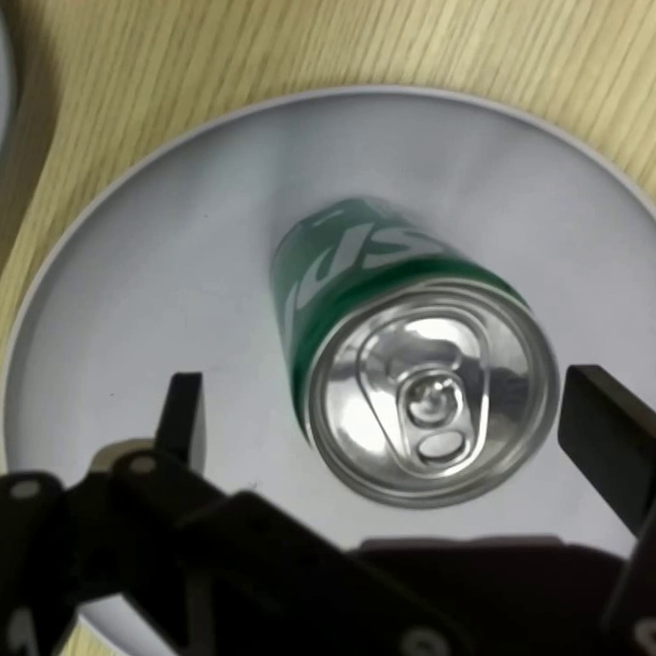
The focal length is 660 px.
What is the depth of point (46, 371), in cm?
24.3
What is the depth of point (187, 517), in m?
0.096
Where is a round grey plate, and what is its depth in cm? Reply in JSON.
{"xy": [148, 306], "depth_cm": 24.0}
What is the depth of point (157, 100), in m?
0.220
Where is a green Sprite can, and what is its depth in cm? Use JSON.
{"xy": [424, 376], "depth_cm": 13.8}
